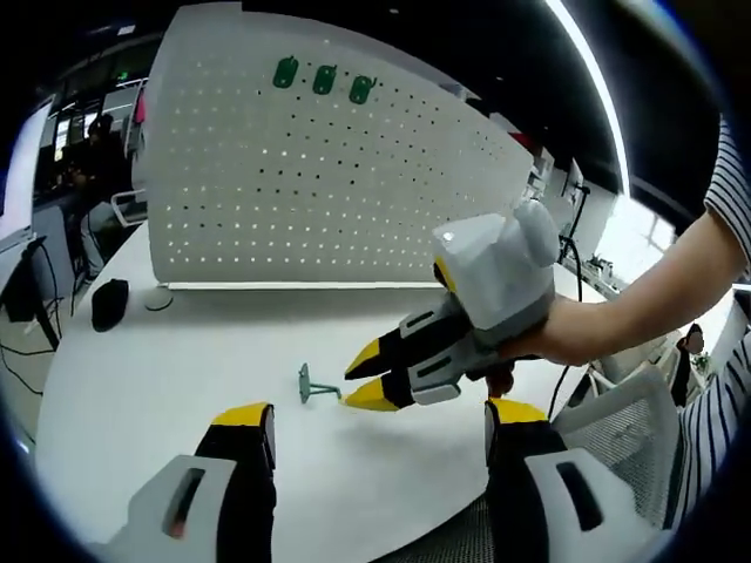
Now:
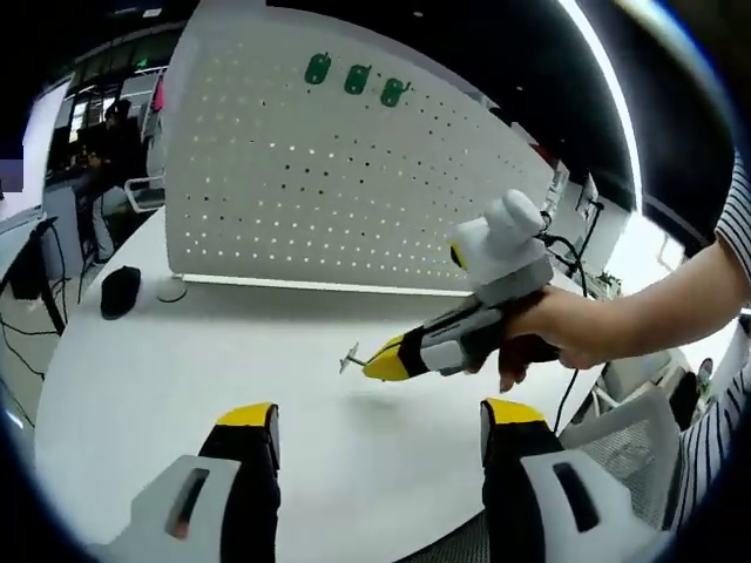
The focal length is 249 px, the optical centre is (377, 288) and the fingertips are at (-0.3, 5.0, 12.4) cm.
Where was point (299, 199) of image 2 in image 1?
[276, 202]
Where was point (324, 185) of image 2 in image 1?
[299, 186]
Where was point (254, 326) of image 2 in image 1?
[238, 330]
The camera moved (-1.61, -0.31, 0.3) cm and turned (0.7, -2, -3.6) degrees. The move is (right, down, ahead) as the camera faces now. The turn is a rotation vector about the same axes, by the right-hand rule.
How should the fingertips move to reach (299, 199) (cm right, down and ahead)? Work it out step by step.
In image 1: (276, 202)
Lens distortion: small
Corrected for the turn = (276, 202) rotated by (-0.7, 2, 3.6) degrees = (292, 201)
Shift in x = 292 - 299 = -7 px, too small to triangulate
Depth ≈ 30.4 cm
Right of the camera ≈ -10.3 cm
Down from the camera ≈ -11.8 cm
Offset = (right, down, depth) - fingertips = (-10.3, -11.8, 30.4) - (-0.3, 5.0, 12.4) = (-10.0, -16.8, 18.0) cm
Between the fingers? no
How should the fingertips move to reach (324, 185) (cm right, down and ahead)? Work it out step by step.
In image 1: (299, 186)
Lens distortion: small
Corrected for the turn = (299, 186) rotated by (-0.7, 2, 3.6) degrees = (315, 186)
Shift in x = 315 - 324 = -9 px, too small to triangulate
Depth ≈ 30.6 cm
Right of the camera ≈ -7.0 cm
Down from the camera ≈ -13.7 cm
Offset = (right, down, depth) - fingertips = (-7.0, -13.7, 30.6) - (-0.3, 5.0, 12.4) = (-6.7, -18.7, 18.2) cm
Between the fingers? no
